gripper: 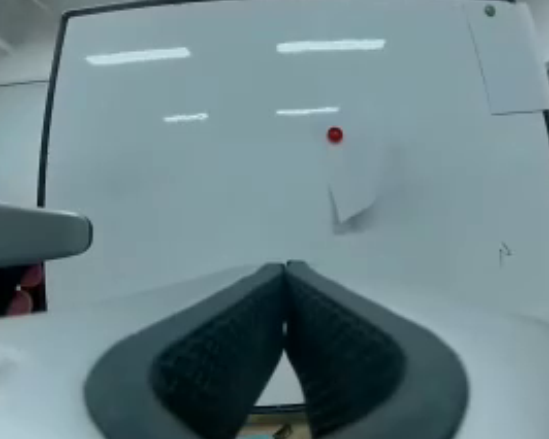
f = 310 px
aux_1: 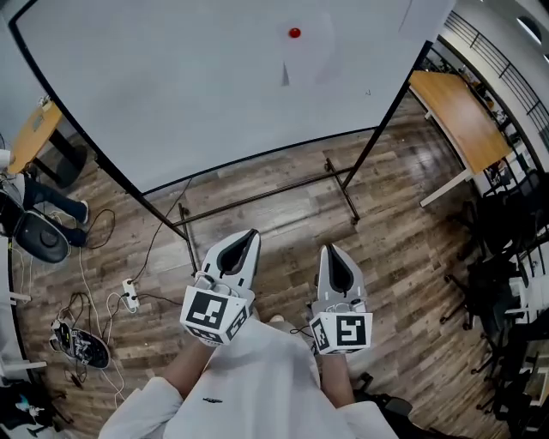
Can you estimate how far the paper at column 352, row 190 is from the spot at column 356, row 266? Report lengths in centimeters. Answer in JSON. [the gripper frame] {"result_cm": 14.4}
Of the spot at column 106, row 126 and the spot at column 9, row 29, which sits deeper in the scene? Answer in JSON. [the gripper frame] {"result": "spot at column 9, row 29"}
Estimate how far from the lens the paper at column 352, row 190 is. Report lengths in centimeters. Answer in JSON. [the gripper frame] {"result_cm": 58.9}
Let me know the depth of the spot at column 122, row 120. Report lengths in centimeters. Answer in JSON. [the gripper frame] {"result_cm": 58.6}
